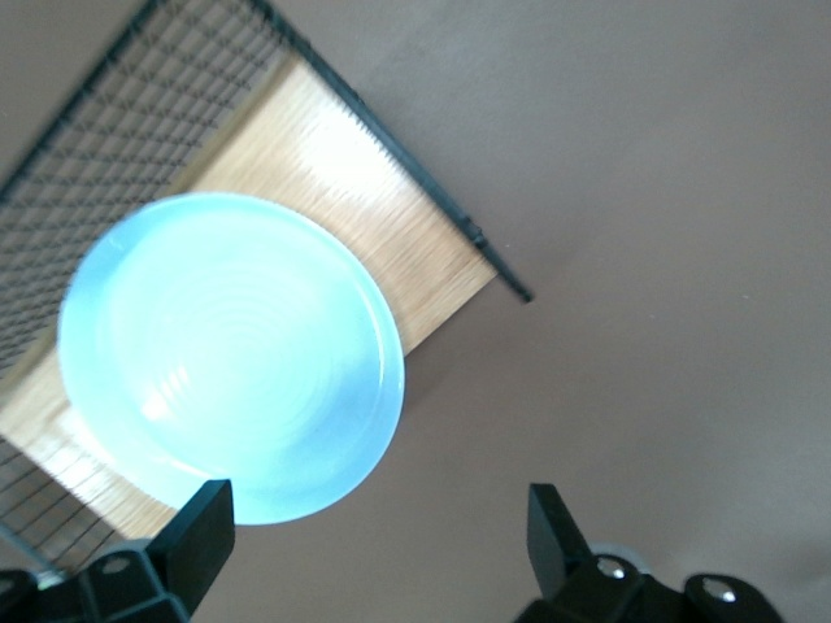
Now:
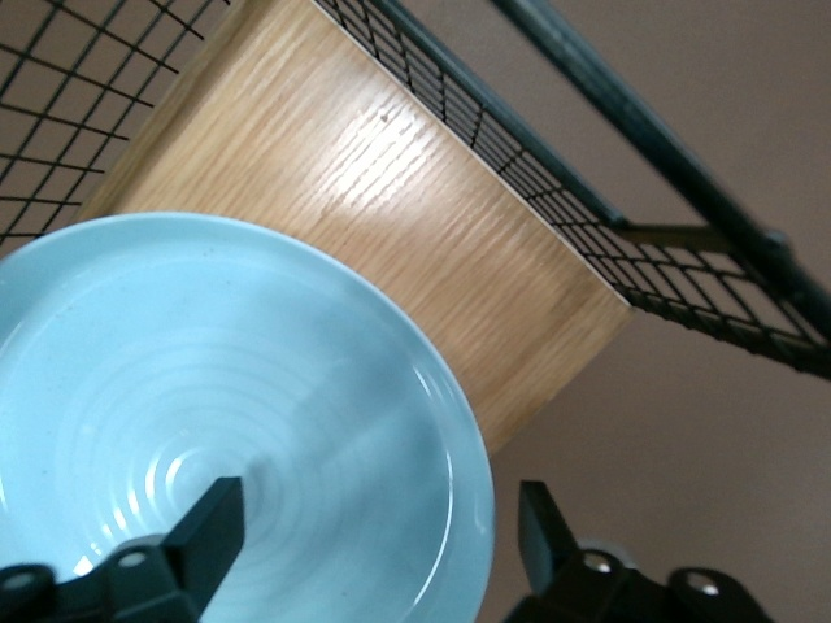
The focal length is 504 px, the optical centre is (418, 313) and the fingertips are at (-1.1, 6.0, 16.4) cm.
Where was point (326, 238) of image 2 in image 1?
[317, 212]
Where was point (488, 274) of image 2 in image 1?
[411, 242]
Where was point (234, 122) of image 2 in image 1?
[266, 139]
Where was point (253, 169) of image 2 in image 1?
[276, 168]
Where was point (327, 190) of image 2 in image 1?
[320, 183]
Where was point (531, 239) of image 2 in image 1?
[437, 223]
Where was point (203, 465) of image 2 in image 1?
[236, 345]
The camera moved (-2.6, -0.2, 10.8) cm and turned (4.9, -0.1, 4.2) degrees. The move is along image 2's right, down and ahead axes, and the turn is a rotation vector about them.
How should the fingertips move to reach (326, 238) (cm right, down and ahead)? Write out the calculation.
Match in image 1: (317, 212)
Lens distortion: small
With the camera's turn undone = (317, 212) rotated by (-4.9, 0.1, -4.2) degrees = (314, 264)
Disparity in y = 264 - 238 = 26 px
Pixels from centre = 264 - 313 = -49 px
Depth = (focal length * move down - pixels from centre * move ahead) / disparity = (504 * (-0.2) - (-49) * 10.8) / 26 = (-100.8 - (-529.2)) / 26 = 428.4 / 26 = 16.5 cm
Right of the camera = (x - centre x) * depth / focal length = (326 - 418) * 16.5 / 504 = -3.0 cm
Down from the camera = (y - centre y) * depth / focal length = (238 - 313) * 16.5 / 504 = -2.5 cm
Offset = (right, down, depth) - fingertips = (-3.0, -2.5, 16.5) - (-1.1, 6.0, 16.4) = (-1.9, -8.5, 0.1) cm
Between the fingers? no
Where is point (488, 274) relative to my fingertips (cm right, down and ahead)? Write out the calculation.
Match in image 1: (411, 242)
Lens distortion: small
With the camera's turn undone = (411, 242) rotated by (-4.9, 0.1, -4.2) degrees = (408, 286)
Disparity in x = 408 - 488 = -80 px
Pixels from centre = 408 - 418 = -10 px
Depth = (focal length * move right - pixels from centre * move ahead) / disparity = (504 * (-2.6) - (-10) * 10.8) / (-80) = (-1310.4 - (-108)) / (-80) = -1202.4 / (-80) = 15.0 cm
Right of the camera = (x - centre x) * depth / focal length = (488 - 418) * 15.0 / 504 = 2.1 cm
Down from the camera = (y - centre y) * depth / focal length = (274 - 313) * 15.0 / 504 = -1.2 cm
Offset = (right, down, depth) - fingertips = (2.1, -1.2, 15.0) - (-1.1, 6.0, 16.4) = (3.2, -7.2, -1.4) cm
Between the fingers? no
